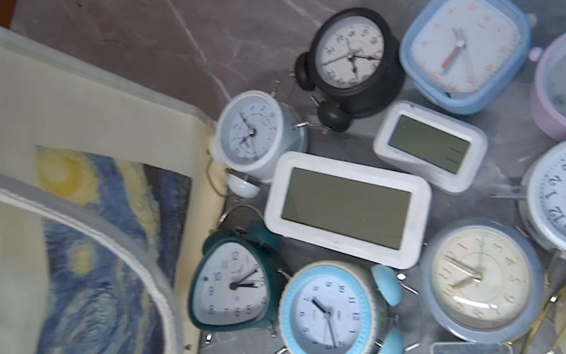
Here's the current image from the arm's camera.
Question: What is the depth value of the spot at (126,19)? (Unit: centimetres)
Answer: It's 56.6 centimetres away.

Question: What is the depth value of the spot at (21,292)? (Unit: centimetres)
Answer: It's 20.2 centimetres away.

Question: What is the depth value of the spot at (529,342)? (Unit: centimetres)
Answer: It's 27.6 centimetres away.

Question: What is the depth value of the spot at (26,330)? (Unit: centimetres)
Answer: It's 20.4 centimetres away.

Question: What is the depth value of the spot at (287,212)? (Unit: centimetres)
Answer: It's 34.3 centimetres away.

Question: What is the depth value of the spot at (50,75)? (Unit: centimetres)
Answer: It's 25.5 centimetres away.

